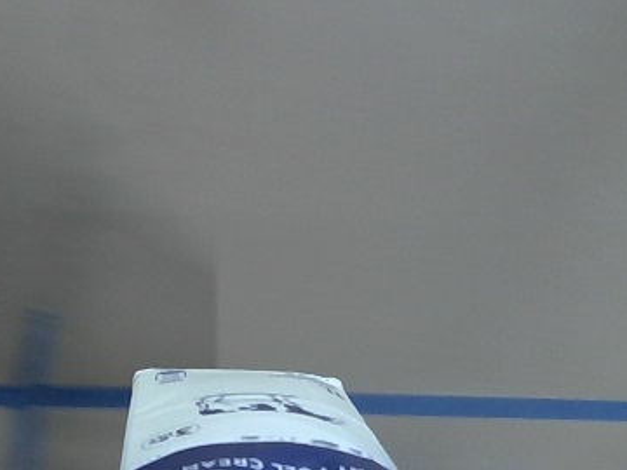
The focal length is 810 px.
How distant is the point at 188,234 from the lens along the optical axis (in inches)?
13.91

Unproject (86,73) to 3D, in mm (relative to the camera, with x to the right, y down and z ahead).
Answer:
(-96, -68, 341)

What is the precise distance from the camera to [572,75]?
40.0 cm

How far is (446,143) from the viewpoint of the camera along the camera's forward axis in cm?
38.5

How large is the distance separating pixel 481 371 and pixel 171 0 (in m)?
0.219

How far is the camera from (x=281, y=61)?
365 mm

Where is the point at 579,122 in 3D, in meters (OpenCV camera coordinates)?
(0.124, -0.052, 0.401)

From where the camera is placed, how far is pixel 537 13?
1.299 ft

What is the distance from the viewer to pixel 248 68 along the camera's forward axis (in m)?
0.362

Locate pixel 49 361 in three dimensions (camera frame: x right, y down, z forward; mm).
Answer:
(-111, 53, 331)

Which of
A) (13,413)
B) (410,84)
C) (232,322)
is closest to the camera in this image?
(13,413)

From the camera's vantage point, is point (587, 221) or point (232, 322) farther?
point (587, 221)

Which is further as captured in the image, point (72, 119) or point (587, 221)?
point (587, 221)

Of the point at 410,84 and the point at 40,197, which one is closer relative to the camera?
the point at 40,197

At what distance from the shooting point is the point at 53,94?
1.106ft

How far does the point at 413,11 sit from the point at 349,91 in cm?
4.7

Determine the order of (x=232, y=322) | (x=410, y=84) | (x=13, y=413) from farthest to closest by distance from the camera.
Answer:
1. (x=410, y=84)
2. (x=232, y=322)
3. (x=13, y=413)

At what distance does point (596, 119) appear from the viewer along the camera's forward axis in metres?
0.403

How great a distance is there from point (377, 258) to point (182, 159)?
0.099m

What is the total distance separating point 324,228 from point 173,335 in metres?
0.083

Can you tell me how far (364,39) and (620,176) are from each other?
140 mm

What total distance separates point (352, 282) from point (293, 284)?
0.028 meters

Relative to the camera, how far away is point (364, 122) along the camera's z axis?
1.231ft
